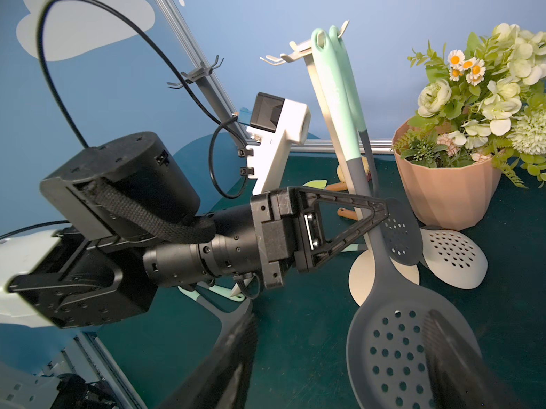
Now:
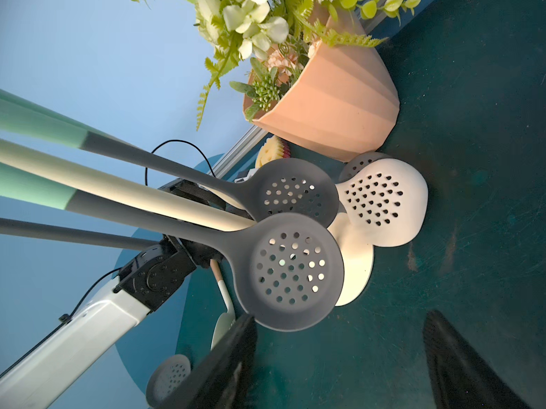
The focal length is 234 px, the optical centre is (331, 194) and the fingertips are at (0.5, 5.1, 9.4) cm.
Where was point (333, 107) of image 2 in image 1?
[459, 193]
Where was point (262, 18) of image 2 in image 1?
[481, 134]
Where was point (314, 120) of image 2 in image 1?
[441, 190]
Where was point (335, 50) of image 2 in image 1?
[491, 169]
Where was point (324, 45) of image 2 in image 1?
[489, 162]
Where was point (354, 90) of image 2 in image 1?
[478, 194]
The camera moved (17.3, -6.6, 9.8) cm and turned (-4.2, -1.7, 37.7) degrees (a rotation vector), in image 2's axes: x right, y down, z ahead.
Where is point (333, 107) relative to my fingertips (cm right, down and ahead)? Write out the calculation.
Match in image 1: (459, 193)
Lens distortion: small
With the camera's turn undone = (459, 193) rotated by (4.2, 1.7, -37.7) degrees = (436, 94)
Shift in x = 436 - 333 = 103 px
Pixels from centre = 436 - 331 = 105 px
Depth = (focal length * move right - pixels from centre * move ahead) / shift = (234 * 17.3 - 105 * 9.8) / 103 = (4048.2 - 1029) / 103 = 3019.2 / 103 = 29.3 cm
Right of the camera: about 0.1 cm
Down from the camera: about -10.1 cm
Offset = (right, down, depth) - fingertips = (0.1, -10.1, 29.3) - (0.5, 5.1, 9.4) = (-0.4, -15.2, 19.9) cm
Would the fingertips close on that exact spot? no
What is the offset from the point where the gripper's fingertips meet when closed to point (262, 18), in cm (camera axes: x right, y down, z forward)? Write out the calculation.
Match in image 1: (481, 134)
Lens distortion: small
With the camera's turn undone = (481, 134) rotated by (4.2, 1.7, -37.7) degrees = (418, 29)
Shift in x = 418 - 262 = 156 px
Pixels from centre = 418 - 331 = 87 px
Depth = (focal length * move right - pixels from centre * move ahead) / shift = (234 * 17.3 - 87 * 9.8) / 156 = (4048.2 - 852.6) / 156 = 3195.6 / 156 = 20.5 cm
Right of the camera: about -6.1 cm
Down from the camera: about -14.3 cm
Offset = (right, down, depth) - fingertips = (-6.1, -14.3, 20.5) - (0.5, 5.1, 9.4) = (-6.6, -19.4, 11.1) cm
Would the fingertips close on that exact spot? no
